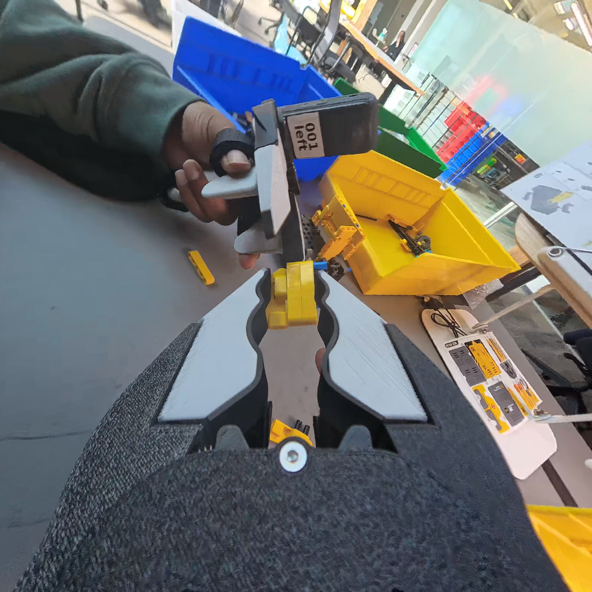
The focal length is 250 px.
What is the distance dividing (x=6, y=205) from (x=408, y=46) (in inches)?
259.13

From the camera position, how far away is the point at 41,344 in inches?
6.19

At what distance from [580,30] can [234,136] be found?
530.4 cm

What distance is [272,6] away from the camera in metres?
3.40

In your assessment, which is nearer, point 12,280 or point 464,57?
point 12,280

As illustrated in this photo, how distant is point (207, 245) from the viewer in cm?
26.3

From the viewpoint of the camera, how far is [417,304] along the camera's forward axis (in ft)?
1.31

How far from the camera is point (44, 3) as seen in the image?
0.660 ft

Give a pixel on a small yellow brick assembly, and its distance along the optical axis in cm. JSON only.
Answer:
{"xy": [293, 296], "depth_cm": 14.0}

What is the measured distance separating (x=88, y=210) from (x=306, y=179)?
33.4 cm

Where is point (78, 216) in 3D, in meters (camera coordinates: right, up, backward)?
(-0.187, 0.068, -0.214)

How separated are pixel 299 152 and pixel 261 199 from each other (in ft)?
0.47

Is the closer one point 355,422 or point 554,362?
point 355,422

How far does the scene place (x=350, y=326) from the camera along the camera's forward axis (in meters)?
0.09

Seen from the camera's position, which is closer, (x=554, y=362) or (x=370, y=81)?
(x=554, y=362)

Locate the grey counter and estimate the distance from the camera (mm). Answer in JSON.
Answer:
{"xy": [96, 320], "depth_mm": 179}

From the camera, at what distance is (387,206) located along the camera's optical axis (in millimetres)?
485

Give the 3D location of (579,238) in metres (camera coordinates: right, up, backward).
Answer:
(0.301, 0.061, -0.264)

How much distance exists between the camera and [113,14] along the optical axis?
2.02 m
